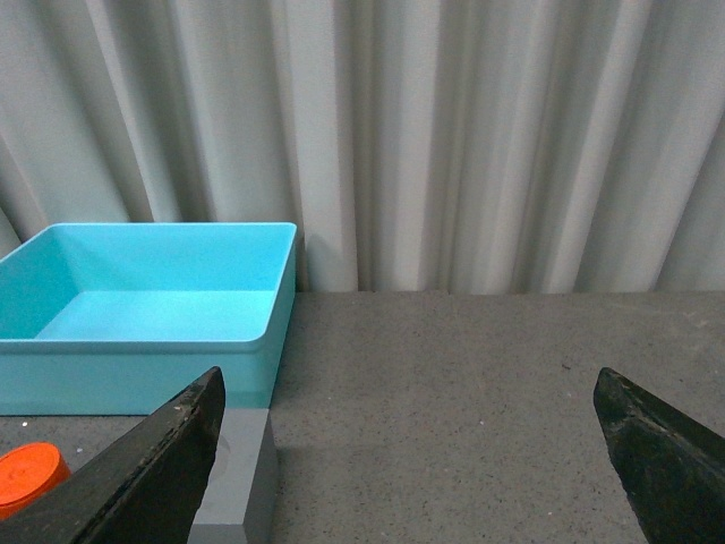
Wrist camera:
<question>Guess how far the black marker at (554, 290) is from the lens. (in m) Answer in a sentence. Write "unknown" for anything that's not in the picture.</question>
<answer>unknown</answer>
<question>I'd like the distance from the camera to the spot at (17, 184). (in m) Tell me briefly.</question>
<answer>About 0.562 m from the camera.</answer>
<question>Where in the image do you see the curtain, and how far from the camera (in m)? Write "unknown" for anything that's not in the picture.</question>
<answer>(476, 147), 0.567 m</answer>
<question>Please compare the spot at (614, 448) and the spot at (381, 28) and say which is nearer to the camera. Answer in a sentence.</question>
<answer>The nearer one is the spot at (614, 448).</answer>
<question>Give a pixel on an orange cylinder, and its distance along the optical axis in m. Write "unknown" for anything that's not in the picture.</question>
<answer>(24, 472), 0.292 m</answer>
